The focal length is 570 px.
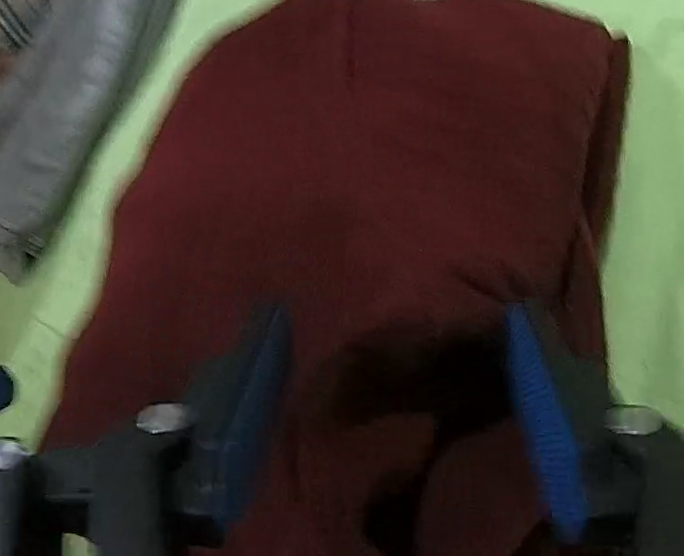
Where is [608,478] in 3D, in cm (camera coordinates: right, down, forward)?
(3.6, 3.0, 7.0)

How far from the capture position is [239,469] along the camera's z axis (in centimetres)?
8.3

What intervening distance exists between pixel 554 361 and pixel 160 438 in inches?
2.56

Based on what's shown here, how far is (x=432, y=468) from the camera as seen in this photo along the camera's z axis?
14.4cm

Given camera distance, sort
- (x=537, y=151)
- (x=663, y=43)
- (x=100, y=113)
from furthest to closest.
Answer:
(x=100, y=113) > (x=663, y=43) > (x=537, y=151)

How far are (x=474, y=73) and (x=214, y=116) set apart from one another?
0.118 metres

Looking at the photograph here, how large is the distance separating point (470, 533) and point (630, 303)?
94mm

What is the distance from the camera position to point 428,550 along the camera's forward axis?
0.437 feet

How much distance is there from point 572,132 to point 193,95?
18.1cm

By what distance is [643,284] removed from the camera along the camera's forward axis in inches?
6.73

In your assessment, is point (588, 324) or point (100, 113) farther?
point (100, 113)

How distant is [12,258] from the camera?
1.689ft

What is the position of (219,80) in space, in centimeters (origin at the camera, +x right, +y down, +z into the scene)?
(-6.0, -9.3, 25.5)

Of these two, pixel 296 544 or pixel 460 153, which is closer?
pixel 296 544

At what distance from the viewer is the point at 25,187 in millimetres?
499

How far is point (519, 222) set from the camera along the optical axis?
0.157 metres

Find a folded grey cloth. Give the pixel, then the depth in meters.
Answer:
[100,58], 0.524 meters

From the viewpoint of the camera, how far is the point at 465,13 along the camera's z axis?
0.676ft
